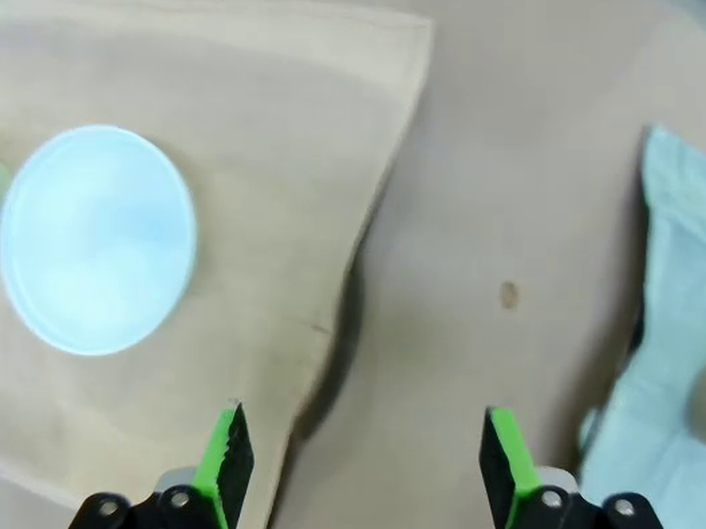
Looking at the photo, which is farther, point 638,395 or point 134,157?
point 638,395

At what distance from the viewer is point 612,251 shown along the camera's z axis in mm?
274

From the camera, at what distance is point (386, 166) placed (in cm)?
25.1

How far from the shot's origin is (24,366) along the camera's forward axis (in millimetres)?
265

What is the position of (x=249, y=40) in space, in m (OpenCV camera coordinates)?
(-0.061, -0.133, 0.265)

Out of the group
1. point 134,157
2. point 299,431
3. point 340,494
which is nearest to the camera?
point 134,157

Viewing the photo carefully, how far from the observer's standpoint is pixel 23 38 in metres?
0.255

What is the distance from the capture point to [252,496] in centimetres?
26.5

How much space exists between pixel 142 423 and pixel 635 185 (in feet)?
1.121

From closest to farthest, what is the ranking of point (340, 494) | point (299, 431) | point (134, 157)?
point (134, 157)
point (299, 431)
point (340, 494)

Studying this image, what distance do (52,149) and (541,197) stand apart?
0.271 metres

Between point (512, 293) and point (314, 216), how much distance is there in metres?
0.123

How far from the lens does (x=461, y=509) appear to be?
11.05 inches

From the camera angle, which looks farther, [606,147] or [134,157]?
[606,147]

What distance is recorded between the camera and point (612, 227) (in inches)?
10.75

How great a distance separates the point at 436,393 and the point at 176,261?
0.537 feet

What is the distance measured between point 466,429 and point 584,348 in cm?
8.9

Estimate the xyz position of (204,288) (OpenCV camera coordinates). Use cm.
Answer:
(-8.3, 1.3, 26.3)

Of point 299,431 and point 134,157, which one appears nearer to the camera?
point 134,157

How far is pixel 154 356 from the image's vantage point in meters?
0.265

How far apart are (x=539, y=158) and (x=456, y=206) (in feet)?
0.197

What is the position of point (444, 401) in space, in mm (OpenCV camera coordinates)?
(54, 81, 277)

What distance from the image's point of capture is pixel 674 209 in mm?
253
